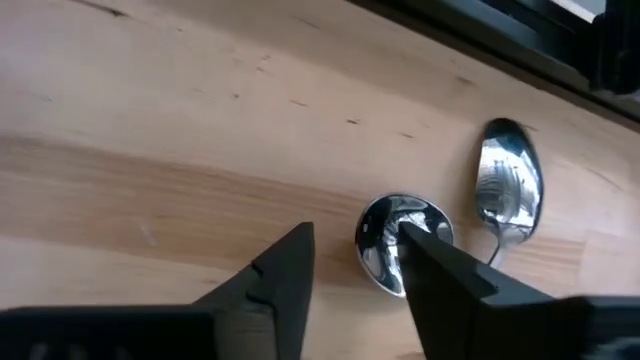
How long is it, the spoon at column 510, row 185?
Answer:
5.3 centimeters
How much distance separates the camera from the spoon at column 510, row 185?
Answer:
13.2 centimeters
